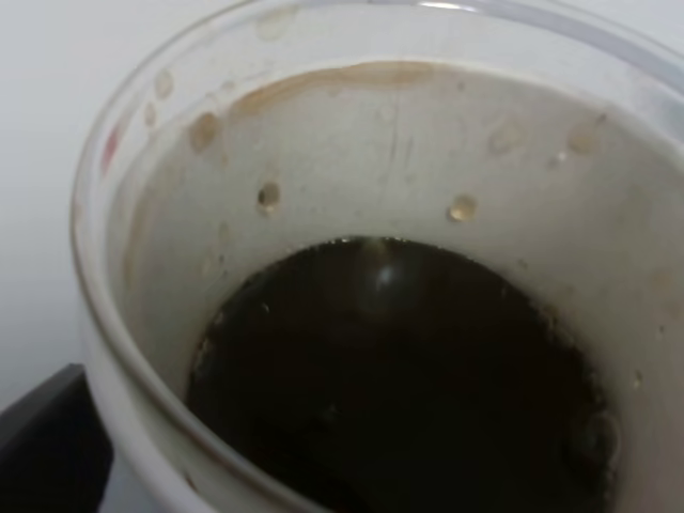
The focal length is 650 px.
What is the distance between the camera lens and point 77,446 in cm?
9.7

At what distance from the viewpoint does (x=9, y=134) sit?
185 mm

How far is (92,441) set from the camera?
0.331 ft

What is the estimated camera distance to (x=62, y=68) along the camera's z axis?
8.18 inches

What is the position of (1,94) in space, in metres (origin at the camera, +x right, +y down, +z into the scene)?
(-0.102, -0.048, 0.195)

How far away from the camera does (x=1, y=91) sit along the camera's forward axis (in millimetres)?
197

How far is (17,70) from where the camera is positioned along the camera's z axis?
0.204 m

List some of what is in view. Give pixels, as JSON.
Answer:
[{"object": "cup", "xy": [353, 140]}]

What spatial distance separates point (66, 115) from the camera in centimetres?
19.3

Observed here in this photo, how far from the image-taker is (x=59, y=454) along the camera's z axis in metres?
0.092

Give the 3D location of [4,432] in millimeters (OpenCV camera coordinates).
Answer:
(-49, 25, 95)
